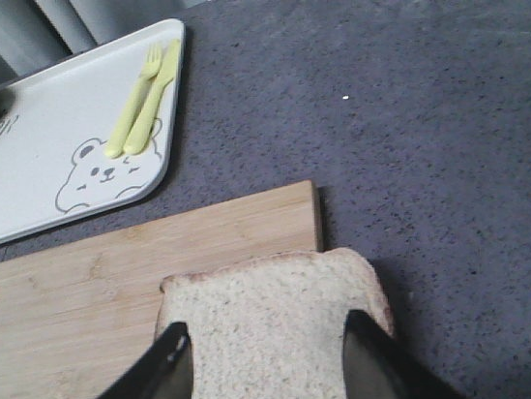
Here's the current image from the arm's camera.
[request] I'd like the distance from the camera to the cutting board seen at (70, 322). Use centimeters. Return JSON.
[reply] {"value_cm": 34.0}
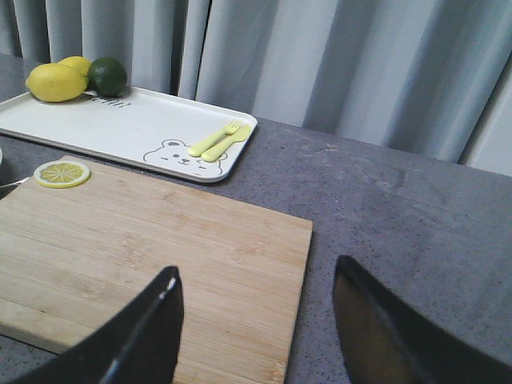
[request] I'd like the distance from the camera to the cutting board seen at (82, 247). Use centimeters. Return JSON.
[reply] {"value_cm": 37.2}
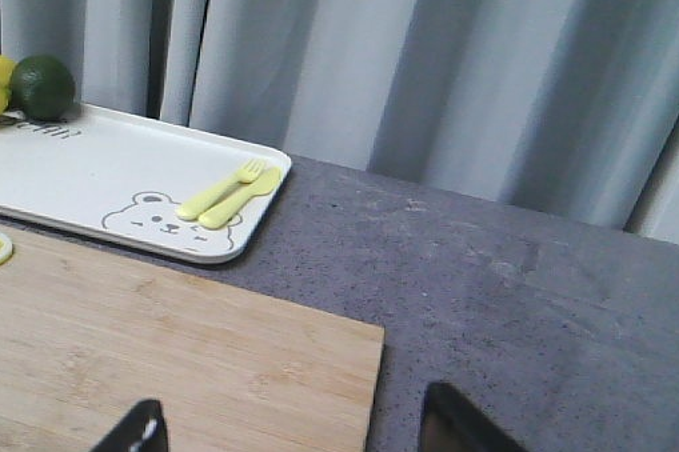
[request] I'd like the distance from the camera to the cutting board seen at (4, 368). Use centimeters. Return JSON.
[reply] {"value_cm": 37.5}
